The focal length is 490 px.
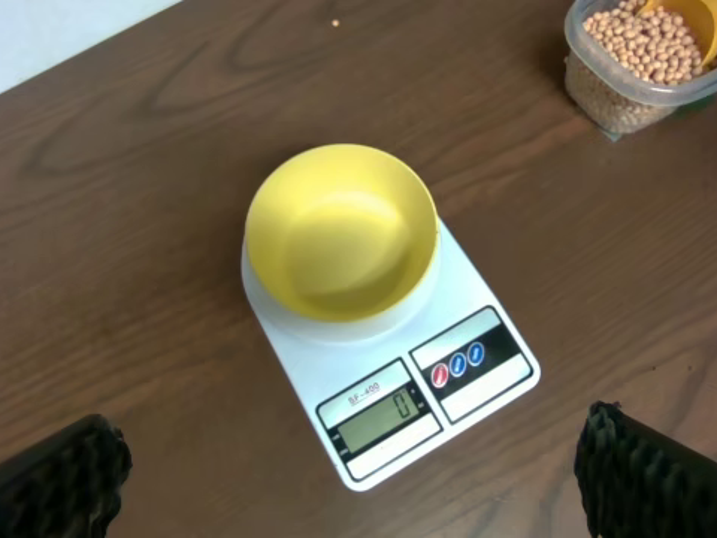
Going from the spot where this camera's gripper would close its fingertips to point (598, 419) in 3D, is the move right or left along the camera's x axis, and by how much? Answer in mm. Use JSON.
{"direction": "right", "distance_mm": 46}

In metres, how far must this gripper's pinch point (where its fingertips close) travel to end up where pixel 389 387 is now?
0.235

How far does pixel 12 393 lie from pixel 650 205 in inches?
20.06

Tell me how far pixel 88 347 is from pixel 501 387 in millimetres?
305

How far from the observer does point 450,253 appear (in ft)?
1.154

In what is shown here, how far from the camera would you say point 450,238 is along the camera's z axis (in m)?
0.356

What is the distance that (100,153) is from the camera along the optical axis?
428 millimetres

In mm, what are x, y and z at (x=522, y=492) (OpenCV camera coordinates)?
(107, 146, 316)

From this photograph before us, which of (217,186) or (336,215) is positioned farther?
(217,186)

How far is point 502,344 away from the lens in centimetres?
33.1

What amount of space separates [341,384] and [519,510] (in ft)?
0.459

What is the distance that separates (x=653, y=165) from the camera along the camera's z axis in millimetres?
392

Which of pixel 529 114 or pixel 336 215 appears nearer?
pixel 336 215

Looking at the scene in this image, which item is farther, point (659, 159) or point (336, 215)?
point (659, 159)

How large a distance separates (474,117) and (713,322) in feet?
0.784

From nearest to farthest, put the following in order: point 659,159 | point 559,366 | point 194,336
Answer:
point 559,366
point 194,336
point 659,159

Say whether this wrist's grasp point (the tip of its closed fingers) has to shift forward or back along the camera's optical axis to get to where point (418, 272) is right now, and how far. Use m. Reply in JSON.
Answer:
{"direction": "forward", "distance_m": 0.202}

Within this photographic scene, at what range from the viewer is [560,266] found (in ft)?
1.204

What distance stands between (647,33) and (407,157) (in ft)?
0.674

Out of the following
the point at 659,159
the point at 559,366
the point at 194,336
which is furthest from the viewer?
the point at 659,159

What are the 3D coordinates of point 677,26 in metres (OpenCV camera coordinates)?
(0.246, -0.187, 0.374)

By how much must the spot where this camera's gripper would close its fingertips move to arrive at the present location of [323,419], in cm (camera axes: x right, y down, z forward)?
(-2.1, 6.5, 22.4)

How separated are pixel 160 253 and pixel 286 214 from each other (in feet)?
0.425

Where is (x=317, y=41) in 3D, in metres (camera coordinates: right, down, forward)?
(-0.039, -0.216, 0.458)

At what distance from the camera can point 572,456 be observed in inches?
12.66

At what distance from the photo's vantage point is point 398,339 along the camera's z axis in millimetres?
333

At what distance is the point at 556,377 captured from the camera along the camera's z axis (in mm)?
340
